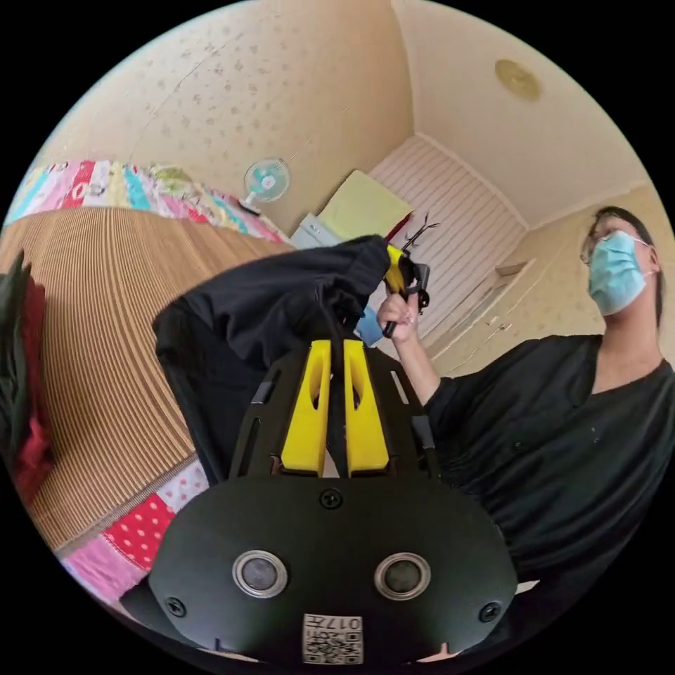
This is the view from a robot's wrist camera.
depth from camera for the spot at pixel (346, 182)
Give it in meters. A rough figure will do. Answer in a sentence.
Answer:
The distance from the camera to the spot at pixel (346, 182) comes out to 2.2 m.
Give me the range from the camera to the spot at pixel (396, 226). Give it in meters. A rough figure will do. Answer in a sentence.
Answer:
The camera is separated from the spot at pixel (396, 226) by 2.3 m.
camera distance: the spot at pixel (187, 266) less than the spot at pixel (458, 315)? (yes/no)
Answer:
yes
Estimate how far from the lens the spot at pixel (457, 242) is. Give it in meters. A rough figure will do. Answer in a sentence.
Answer:
Relative to the camera, the spot at pixel (457, 242) sits at a depth of 2.3 m.
What depth does the camera see the spot at pixel (344, 230) at in meters? A rough figure will do. Answer in a sentence.
Answer:
The photo places the spot at pixel (344, 230) at a depth of 2.5 m.
Determine whether the spot at pixel (315, 210) is positioned at a distance of less than 1.1 m from the camera. (yes/no)
Answer:
no
